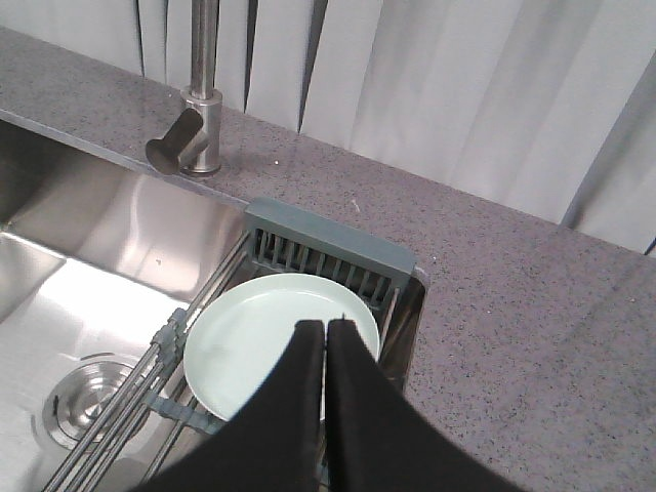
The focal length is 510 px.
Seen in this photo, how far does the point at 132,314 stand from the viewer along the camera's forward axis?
662mm

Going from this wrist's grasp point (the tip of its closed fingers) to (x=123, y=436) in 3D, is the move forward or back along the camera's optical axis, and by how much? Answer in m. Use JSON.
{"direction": "forward", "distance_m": 0.287}

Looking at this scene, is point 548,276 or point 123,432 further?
point 548,276

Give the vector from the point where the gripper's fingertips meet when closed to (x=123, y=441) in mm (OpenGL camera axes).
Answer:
(-162, -137, -286)

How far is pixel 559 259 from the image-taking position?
591 mm

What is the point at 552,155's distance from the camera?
59.5 centimetres

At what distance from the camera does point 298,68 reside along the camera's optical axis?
62.9cm

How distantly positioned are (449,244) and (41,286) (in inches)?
20.43

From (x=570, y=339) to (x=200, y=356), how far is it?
0.36 m

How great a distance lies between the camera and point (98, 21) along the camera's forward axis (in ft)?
2.26

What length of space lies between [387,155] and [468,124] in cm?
11.2

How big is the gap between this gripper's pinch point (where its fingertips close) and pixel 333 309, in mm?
407

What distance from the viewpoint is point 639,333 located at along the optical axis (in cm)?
52.5

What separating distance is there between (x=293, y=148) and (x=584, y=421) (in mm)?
435

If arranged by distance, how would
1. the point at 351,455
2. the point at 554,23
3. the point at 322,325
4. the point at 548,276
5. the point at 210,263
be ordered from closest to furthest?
the point at 351,455
the point at 322,325
the point at 554,23
the point at 548,276
the point at 210,263

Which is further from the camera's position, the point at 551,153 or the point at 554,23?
the point at 551,153

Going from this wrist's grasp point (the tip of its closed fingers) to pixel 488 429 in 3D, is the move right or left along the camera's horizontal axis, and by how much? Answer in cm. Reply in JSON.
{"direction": "right", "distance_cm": 12.7}

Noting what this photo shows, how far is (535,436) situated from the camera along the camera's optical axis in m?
0.41

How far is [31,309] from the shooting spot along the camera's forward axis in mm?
640

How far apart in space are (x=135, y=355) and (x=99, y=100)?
321 millimetres

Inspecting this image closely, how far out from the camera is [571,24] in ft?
1.70

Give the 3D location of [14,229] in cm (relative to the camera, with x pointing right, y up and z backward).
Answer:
(-42.8, 0.2, -70.1)

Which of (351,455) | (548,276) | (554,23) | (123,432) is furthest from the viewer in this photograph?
(548,276)

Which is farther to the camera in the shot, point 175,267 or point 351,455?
point 175,267

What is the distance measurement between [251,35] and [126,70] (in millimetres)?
206

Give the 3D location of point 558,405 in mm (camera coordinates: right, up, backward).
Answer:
(196, -150, -440)

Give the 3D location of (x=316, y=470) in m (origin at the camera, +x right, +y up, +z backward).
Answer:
(-0.002, -0.030, -0.064)
